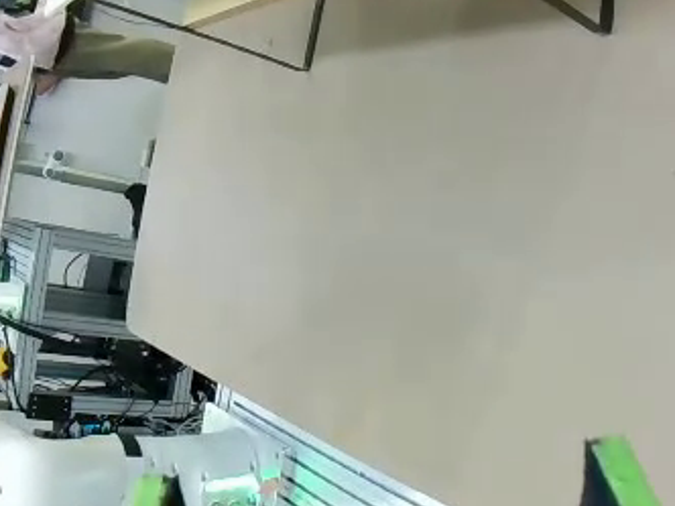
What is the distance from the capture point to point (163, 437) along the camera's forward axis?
0.996 meters

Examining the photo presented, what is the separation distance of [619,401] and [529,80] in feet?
0.848

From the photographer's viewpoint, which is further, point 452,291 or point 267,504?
point 267,504

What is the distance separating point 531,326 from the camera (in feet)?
1.715

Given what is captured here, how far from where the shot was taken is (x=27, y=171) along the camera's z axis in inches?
90.63

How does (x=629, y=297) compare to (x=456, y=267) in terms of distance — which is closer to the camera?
(x=629, y=297)

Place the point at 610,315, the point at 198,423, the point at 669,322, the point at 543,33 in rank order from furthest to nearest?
the point at 198,423 > the point at 543,33 > the point at 610,315 > the point at 669,322

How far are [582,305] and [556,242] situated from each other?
53mm

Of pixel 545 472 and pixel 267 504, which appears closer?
pixel 545 472

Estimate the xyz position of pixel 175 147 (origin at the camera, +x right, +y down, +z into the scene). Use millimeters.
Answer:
(-244, -159, 1077)

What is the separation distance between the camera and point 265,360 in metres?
0.799

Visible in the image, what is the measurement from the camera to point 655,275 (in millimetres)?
446

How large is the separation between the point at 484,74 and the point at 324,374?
1.067ft

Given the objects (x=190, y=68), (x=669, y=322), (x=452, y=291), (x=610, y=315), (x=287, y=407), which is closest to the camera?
(x=669, y=322)

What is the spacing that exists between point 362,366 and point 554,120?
285mm

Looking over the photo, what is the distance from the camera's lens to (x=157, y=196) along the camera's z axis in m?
1.116

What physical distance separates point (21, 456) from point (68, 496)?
7.9cm

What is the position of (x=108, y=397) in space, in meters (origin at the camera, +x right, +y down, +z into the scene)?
(-0.837, 0.526, 2.554)

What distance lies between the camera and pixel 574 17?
0.477 meters

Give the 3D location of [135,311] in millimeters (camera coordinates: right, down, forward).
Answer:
(-318, 92, 1118)

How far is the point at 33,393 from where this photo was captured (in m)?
2.399

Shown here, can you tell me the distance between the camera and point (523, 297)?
53.3 cm

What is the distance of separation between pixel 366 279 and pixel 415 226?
0.247 feet
